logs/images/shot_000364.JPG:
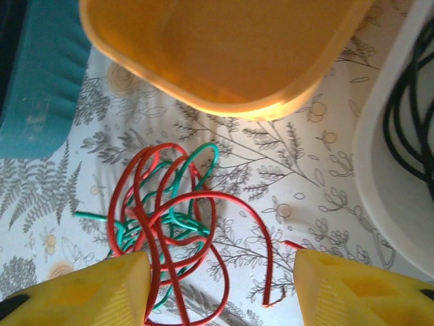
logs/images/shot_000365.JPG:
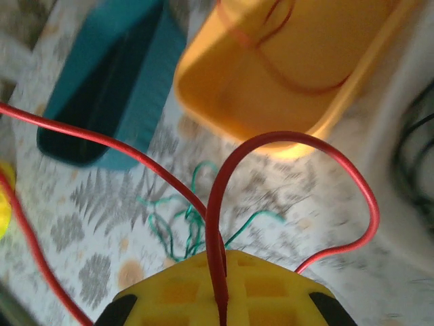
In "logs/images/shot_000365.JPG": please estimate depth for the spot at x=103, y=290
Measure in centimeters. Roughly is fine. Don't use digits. thirty-one centimetres
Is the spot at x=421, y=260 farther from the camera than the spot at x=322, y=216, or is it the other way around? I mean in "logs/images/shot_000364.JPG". the spot at x=322, y=216
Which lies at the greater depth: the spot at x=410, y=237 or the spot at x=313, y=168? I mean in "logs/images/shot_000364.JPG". the spot at x=313, y=168
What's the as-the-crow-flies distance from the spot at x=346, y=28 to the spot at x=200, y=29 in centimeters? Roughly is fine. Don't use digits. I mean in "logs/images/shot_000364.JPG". thirteen centimetres
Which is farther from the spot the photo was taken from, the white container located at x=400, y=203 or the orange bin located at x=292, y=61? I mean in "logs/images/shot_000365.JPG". the orange bin
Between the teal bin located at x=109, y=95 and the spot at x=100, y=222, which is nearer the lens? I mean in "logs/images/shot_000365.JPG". the spot at x=100, y=222
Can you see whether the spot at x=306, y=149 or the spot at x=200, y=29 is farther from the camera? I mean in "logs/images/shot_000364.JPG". the spot at x=200, y=29
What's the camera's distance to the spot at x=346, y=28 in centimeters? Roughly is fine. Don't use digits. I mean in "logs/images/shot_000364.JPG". eleven centimetres
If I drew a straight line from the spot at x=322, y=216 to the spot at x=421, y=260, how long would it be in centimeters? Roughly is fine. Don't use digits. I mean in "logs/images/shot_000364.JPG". seven centimetres
